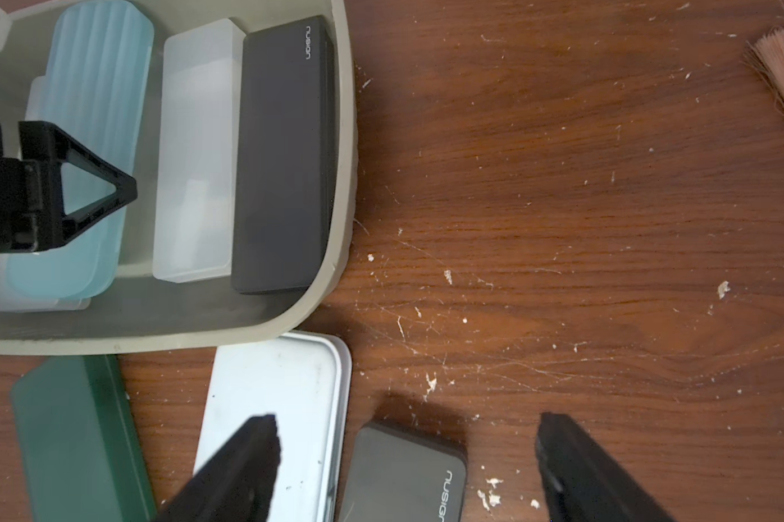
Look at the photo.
If this photo were printed on thin paper and viewed from the front, which side would the light blue ribbed pencil case located at <92, 76> be on, right or left? Answer: left
Sorting the image centre and the translucent white case located at <195, 152> by x descending, which comes first, the centre or the object? Answer: the centre
